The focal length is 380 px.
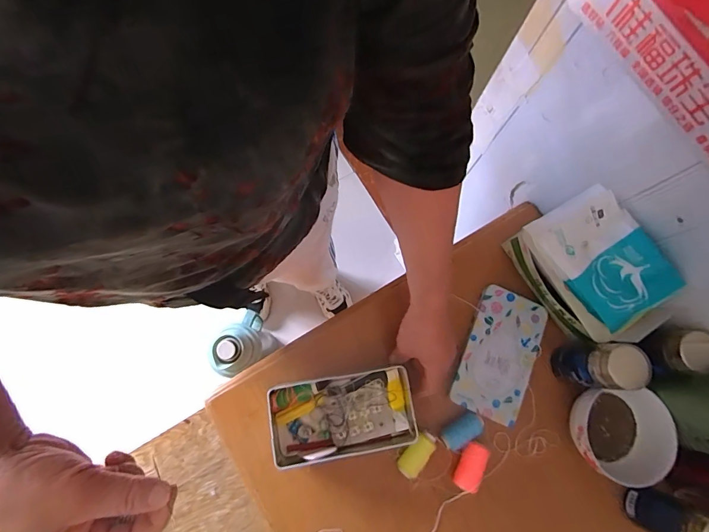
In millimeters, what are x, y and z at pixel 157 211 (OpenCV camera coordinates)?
(-92, -25, 175)

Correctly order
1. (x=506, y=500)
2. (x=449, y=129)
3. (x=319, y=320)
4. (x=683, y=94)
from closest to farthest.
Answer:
(x=449, y=129) → (x=683, y=94) → (x=506, y=500) → (x=319, y=320)

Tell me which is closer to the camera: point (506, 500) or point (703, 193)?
point (703, 193)

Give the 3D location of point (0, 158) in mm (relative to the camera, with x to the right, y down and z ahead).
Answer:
(-131, -40, 141)

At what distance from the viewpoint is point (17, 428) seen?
24.6cm

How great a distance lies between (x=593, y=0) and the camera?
1.116 feet

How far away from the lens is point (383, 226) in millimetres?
1250

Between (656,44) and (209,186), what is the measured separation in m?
0.377

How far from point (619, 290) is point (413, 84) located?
0.324 meters

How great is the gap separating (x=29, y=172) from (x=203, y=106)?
71 millimetres

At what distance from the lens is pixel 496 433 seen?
0.471m

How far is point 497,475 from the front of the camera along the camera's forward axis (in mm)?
469

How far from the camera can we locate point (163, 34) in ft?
0.432

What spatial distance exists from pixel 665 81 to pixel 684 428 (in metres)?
0.373

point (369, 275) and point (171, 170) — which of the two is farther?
point (369, 275)

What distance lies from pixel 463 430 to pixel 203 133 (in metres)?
0.434

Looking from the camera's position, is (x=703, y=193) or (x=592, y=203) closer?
(x=703, y=193)

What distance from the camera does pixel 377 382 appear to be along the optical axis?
1.512ft

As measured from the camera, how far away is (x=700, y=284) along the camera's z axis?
0.393 meters

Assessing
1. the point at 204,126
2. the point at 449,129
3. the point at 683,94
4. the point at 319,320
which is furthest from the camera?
the point at 319,320

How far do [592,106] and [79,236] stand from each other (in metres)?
0.473

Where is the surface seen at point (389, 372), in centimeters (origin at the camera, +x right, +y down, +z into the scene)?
(4.3, 13.3, 47.3)

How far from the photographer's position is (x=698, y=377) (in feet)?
1.310
